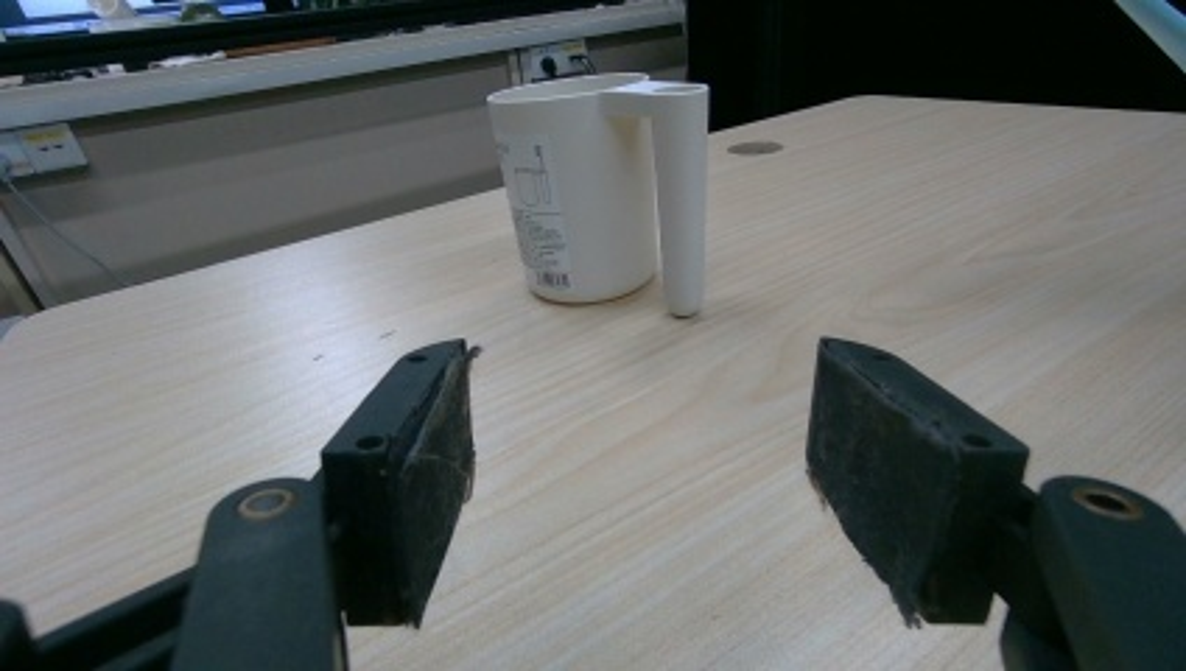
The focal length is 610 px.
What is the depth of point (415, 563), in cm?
7.4
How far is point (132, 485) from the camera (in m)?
0.214
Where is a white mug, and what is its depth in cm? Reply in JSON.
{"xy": [602, 132], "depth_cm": 25.5}
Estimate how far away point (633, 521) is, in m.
0.175
